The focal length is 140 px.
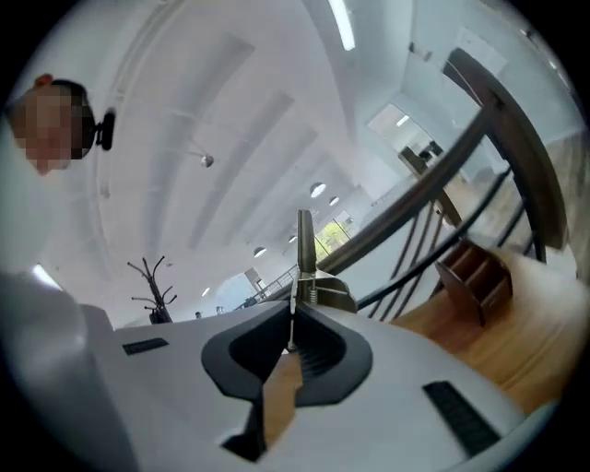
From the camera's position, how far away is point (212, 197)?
10.473 ft

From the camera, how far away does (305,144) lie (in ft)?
11.832

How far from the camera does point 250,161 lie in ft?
10.119

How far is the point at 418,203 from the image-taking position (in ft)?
1.219

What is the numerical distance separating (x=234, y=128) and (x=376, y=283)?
11.900ft

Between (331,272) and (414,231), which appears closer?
(331,272)

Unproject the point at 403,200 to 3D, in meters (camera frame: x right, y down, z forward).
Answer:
(0.357, -0.110, 0.391)

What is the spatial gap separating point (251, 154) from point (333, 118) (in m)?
1.986

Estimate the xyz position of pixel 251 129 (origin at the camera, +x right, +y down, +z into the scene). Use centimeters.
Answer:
(-93.8, -216.7, 242.8)

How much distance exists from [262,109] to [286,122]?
2.360 ft

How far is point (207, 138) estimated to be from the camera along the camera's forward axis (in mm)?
2011

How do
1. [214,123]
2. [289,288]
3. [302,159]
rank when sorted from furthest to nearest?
[302,159] > [214,123] > [289,288]

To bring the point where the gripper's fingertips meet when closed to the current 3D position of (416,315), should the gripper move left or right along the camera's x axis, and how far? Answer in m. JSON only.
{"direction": "right", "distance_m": 0.362}

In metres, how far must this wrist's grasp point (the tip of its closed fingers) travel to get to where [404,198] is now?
0.495

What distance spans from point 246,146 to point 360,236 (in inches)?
127.20

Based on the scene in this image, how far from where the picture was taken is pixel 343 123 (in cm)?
182.4

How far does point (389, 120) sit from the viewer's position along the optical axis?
222.9 cm

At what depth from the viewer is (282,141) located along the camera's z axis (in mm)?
3142

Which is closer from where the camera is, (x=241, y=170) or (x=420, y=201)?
(x=420, y=201)

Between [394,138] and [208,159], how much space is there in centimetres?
368.0

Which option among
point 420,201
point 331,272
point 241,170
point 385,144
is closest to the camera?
point 420,201

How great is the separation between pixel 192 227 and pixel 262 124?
3.235m

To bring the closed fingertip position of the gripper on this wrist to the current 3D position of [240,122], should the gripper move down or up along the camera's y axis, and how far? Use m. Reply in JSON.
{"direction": "up", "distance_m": 2.198}

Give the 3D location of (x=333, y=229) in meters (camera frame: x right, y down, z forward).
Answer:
(1.792, -0.213, 6.611)

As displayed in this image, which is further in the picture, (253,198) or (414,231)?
(253,198)

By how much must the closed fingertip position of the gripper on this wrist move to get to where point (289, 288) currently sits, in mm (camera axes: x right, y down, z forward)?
(-22, 200, 512)

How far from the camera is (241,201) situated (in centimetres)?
399.4
